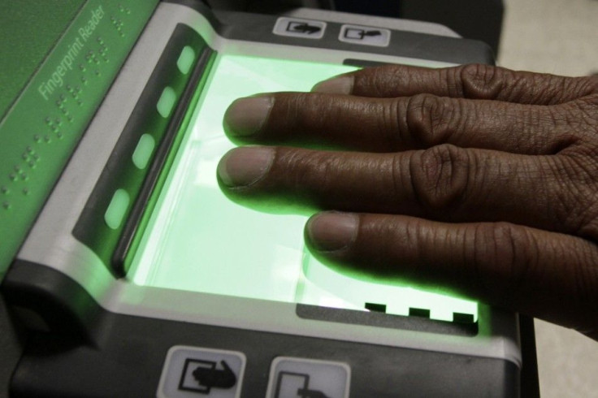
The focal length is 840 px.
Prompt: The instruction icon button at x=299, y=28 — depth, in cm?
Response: 27.9 cm

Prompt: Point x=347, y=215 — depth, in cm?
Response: 22.3 cm

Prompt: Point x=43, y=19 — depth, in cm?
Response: 21.2 cm

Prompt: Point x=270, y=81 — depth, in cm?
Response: 26.9 cm

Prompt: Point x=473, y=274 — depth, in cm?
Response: 21.3 cm

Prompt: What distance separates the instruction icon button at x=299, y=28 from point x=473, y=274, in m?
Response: 0.109 m

